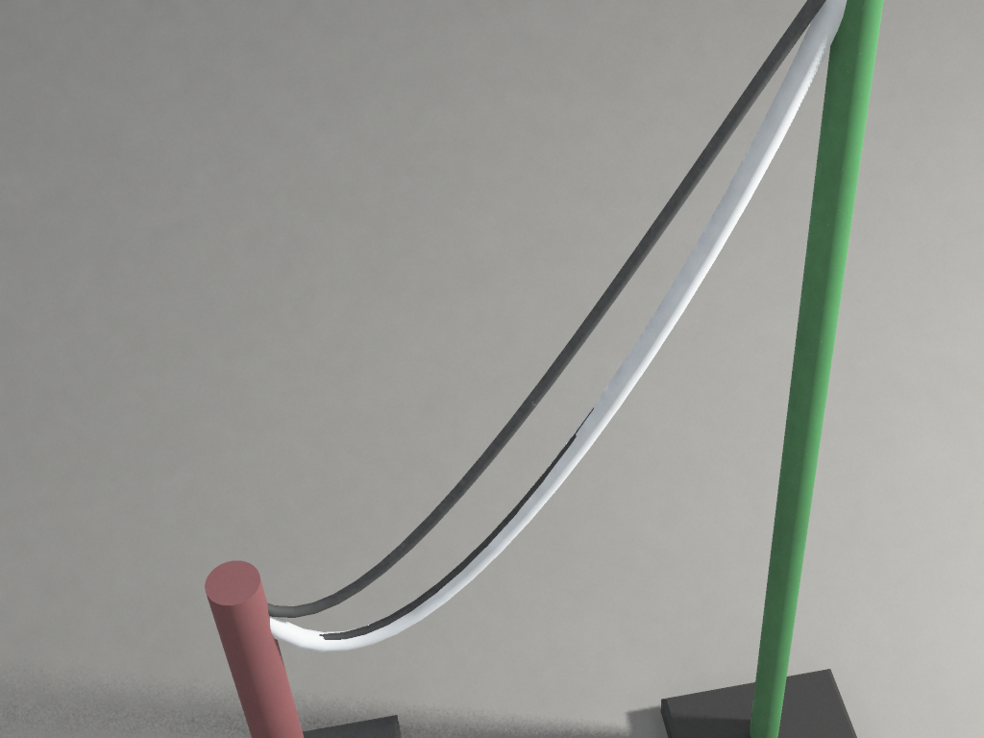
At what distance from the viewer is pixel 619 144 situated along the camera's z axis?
1.029m

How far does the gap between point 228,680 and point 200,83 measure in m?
0.516

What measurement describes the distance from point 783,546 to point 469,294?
0.385 m

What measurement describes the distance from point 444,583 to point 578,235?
0.431 meters

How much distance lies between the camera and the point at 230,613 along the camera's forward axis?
1.807ft

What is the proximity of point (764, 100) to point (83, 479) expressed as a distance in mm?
525

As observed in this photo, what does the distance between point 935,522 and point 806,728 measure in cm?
15.5

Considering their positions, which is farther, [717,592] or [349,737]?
[717,592]

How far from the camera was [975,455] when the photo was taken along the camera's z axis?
82.0 centimetres

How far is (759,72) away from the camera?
17.09 inches

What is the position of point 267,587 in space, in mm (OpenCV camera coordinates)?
(-115, 112, 785)

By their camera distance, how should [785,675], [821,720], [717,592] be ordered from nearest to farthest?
[785,675] < [821,720] < [717,592]

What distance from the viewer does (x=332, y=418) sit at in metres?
0.866

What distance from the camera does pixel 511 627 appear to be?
759 millimetres

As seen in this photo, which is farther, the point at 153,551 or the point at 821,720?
the point at 153,551

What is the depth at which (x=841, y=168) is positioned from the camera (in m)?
0.457

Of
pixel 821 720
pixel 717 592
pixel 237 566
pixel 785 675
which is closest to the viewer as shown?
pixel 237 566

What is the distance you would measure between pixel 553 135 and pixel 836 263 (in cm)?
57.4

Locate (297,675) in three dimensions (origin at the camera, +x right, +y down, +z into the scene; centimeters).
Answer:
(-9.5, 14.9, 74.7)

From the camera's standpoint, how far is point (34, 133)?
3.532 ft

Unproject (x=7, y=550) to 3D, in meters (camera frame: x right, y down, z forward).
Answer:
(-0.257, 0.096, 0.812)

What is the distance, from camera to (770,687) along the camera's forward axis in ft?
2.151
